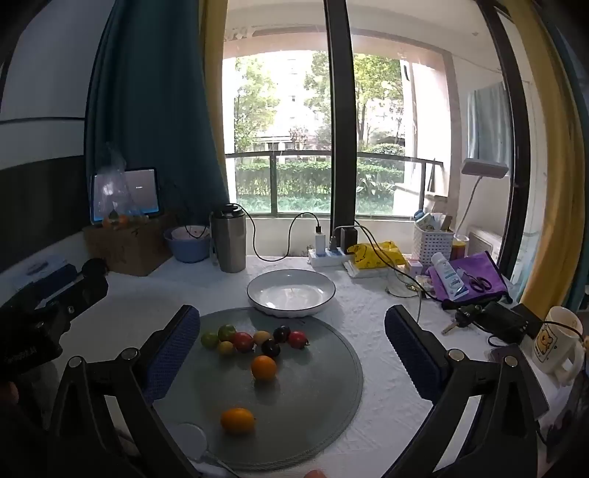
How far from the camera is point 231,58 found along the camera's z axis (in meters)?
1.859

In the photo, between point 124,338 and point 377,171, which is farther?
point 377,171

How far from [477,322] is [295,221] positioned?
6.424 ft

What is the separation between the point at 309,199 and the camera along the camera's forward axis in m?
2.236

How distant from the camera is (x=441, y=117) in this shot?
5.427 feet

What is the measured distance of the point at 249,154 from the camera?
2090mm

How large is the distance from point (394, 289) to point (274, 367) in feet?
1.093

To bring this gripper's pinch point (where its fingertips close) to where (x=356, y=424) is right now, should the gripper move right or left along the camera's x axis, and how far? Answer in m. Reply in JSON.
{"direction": "right", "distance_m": 0.075}

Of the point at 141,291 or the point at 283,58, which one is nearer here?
the point at 141,291

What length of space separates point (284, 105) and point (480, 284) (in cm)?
217.0

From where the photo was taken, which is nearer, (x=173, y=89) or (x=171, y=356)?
(x=171, y=356)

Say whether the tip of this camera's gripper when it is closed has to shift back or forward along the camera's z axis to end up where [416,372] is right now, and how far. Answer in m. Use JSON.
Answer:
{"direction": "back", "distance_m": 0.060}

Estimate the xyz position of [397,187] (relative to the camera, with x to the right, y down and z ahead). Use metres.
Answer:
(1.100, -0.546, 2.126)

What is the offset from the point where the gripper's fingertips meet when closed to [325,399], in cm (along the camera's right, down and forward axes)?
(4.2, 16.3, 10.0)

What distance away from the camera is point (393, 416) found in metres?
0.190

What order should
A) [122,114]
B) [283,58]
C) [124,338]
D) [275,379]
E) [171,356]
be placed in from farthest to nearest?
[283,58] → [122,114] → [124,338] → [275,379] → [171,356]

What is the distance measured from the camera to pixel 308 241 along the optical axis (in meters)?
2.153

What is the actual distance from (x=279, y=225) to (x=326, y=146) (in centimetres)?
90.3

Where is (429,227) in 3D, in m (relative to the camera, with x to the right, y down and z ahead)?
(0.362, -0.035, 0.513)

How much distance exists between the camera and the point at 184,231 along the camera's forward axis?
65.4 cm

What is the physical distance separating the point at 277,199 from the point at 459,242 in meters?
1.876

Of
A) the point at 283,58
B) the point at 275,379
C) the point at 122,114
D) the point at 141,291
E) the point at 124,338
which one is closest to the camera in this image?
the point at 275,379

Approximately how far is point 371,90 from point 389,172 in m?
0.931

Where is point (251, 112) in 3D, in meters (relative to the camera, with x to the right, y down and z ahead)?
(-0.394, -1.284, 1.991)

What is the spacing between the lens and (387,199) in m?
2.186

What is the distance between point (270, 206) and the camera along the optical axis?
226.8 centimetres

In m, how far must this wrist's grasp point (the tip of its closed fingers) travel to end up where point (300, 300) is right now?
0.330
